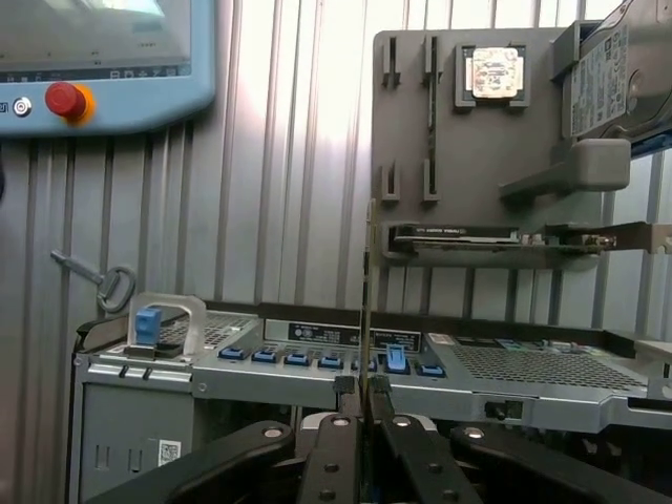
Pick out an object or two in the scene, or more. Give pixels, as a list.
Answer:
- ram [365, 303]

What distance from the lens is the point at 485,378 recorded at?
0.248 meters

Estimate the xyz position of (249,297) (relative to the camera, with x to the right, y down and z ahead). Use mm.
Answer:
(-82, 39, 396)

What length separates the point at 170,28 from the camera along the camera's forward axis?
365mm

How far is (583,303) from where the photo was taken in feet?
1.244

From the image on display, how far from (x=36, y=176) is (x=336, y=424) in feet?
1.452

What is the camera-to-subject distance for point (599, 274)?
14.90 inches

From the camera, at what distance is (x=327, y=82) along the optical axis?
1.272 ft

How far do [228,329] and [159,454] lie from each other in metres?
0.110

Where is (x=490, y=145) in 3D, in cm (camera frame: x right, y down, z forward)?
(14.1, -10.1, 37.2)

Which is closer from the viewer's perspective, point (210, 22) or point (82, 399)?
point (82, 399)

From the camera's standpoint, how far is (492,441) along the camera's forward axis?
9.5 centimetres

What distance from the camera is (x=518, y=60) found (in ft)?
1.173

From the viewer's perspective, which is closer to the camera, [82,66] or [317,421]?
[317,421]

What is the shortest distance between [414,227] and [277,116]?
0.178 meters

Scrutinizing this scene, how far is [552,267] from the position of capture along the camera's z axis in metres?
0.380

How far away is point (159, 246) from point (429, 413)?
0.301m

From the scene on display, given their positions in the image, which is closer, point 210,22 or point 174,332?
point 174,332
